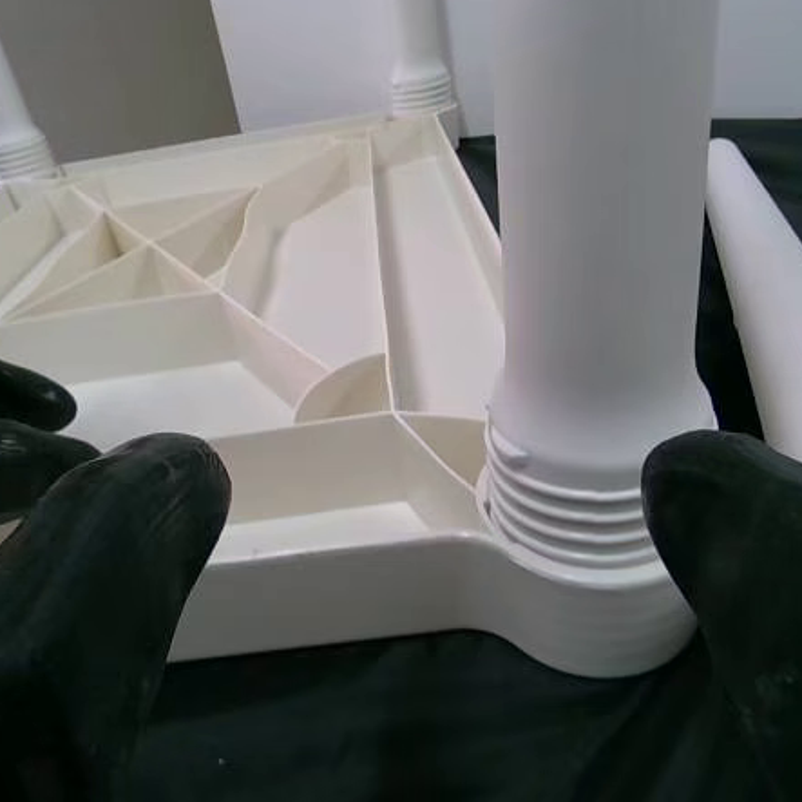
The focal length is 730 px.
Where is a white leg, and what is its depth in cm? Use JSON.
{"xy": [605, 57], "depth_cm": 10.6}
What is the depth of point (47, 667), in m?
0.058
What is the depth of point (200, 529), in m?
0.089
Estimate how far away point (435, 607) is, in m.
0.167
